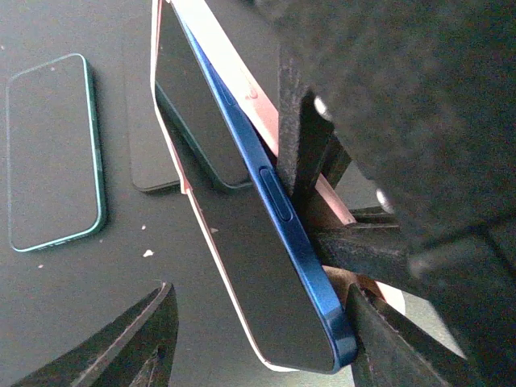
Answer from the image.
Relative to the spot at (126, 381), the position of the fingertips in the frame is higher.
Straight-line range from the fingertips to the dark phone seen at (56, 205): 188 millimeters.
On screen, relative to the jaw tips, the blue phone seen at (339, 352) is lower.
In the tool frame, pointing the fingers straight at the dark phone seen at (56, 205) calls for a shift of 143 millimeters left and 29 millimeters down.
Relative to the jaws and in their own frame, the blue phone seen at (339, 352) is 20 millimeters right, 0 millimeters down and 16 millimeters back.
